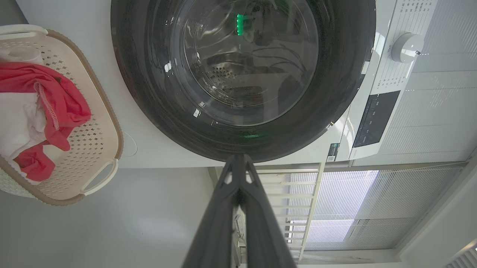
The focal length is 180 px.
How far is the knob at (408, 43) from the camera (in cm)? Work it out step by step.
Actual size ≈ 5.5 cm
Opposite edges: (403, 63), (411, 33)
Apparent size = √((411 − 403)² + (63 − 33)²) = 31 px
Depth = focal length × actual size ÷ apparent size = 180 × 5.5 ÷ 31 = 31.9 cm
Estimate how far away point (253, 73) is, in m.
0.411
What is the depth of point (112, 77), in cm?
40.5
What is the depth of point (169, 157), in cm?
53.1
